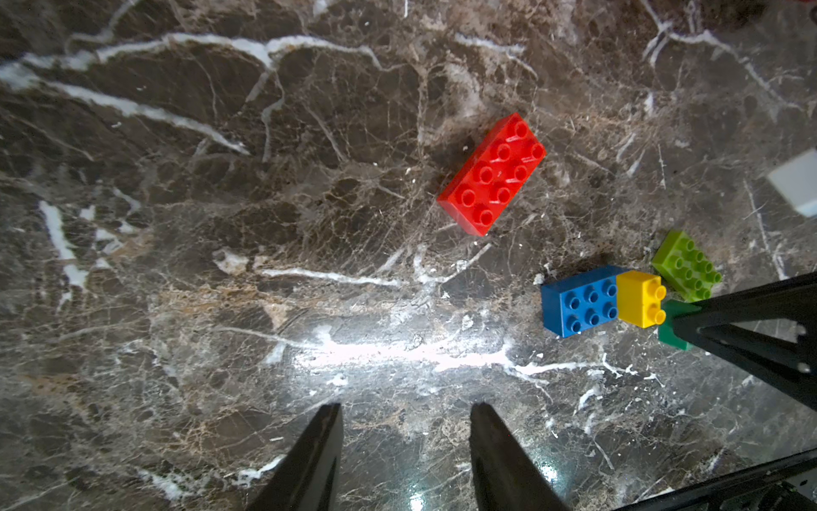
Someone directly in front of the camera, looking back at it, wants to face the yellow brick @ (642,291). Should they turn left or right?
left

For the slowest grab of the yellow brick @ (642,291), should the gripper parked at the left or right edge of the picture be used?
left

